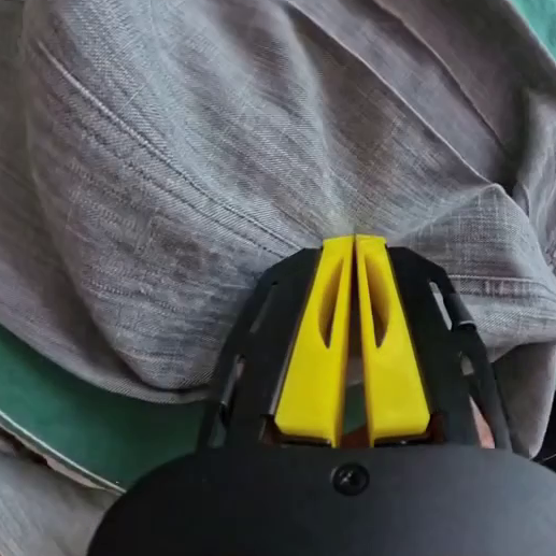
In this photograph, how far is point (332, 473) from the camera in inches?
1.90

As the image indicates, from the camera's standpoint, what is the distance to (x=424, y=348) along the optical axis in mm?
70

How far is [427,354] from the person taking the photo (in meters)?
0.069

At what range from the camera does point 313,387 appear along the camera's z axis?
7.1 centimetres

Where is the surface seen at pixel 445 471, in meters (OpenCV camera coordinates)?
(0.027, 0.036, 0.043)

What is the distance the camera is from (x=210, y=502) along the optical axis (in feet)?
0.159

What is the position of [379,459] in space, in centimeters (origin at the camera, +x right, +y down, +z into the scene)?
(1.7, 3.4, 4.8)

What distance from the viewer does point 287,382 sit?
73 mm

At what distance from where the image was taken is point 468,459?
0.043 m

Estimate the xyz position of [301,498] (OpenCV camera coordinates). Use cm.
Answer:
(0.2, 3.9, 4.6)

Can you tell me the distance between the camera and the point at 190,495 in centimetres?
5.0

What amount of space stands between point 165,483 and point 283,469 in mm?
25

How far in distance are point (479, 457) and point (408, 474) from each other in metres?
0.014

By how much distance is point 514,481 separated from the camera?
1.43 inches
